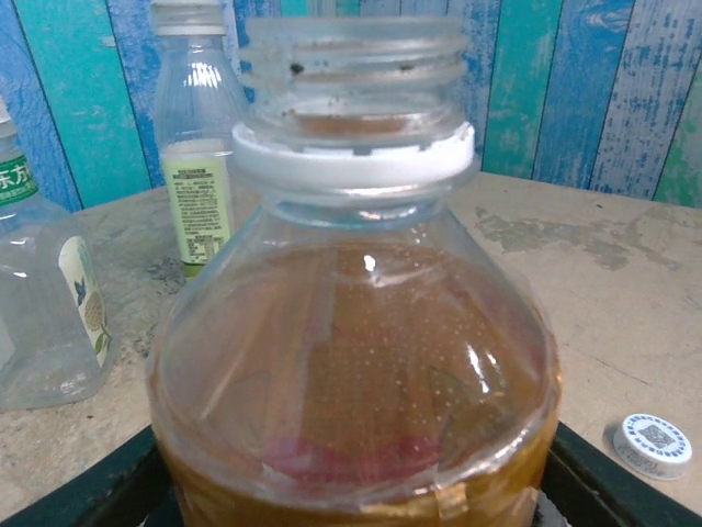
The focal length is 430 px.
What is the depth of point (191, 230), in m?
0.277
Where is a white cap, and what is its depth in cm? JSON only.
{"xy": [173, 17], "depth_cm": 23.1}
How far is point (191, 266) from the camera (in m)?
0.292
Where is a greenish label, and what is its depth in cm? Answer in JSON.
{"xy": [18, 186], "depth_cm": 20.0}
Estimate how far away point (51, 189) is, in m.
0.491
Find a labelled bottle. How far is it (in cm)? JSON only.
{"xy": [57, 346], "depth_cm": 22.7}
